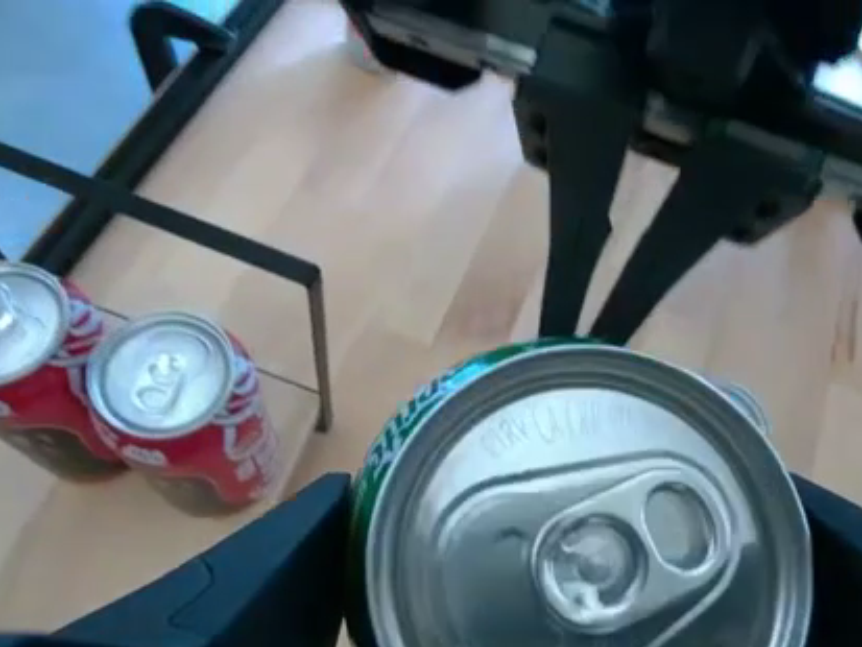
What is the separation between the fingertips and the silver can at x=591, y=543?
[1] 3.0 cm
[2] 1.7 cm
1
